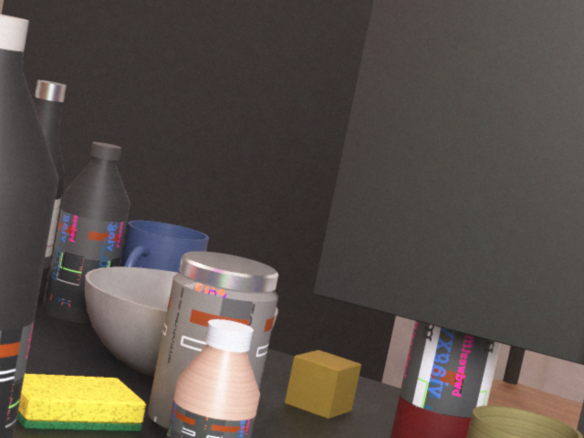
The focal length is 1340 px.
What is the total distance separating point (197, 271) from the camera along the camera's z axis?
41.35 inches

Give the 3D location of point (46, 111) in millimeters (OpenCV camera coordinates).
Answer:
(-251, -110, 1371)

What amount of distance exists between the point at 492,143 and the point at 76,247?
498 millimetres

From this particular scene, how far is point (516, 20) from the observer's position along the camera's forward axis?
102.2 centimetres

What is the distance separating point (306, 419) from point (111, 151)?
1.178 ft

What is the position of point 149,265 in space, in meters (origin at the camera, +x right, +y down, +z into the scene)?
(-0.146, 0.047, 1.368)

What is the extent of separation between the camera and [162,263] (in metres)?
1.367

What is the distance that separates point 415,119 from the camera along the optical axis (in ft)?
3.451

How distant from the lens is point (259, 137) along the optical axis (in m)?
2.266

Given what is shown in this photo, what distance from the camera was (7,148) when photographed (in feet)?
2.196

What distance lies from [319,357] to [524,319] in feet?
0.822

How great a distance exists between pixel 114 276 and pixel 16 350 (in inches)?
23.82

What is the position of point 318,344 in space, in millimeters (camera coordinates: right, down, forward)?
(45, 210, 2244)

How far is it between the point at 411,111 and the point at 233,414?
0.313m

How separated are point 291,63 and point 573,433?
1.415 m

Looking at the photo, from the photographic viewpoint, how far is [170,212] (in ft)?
7.677

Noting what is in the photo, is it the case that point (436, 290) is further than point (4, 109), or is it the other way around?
point (436, 290)

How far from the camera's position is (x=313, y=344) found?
7.376 ft

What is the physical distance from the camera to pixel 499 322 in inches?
41.05
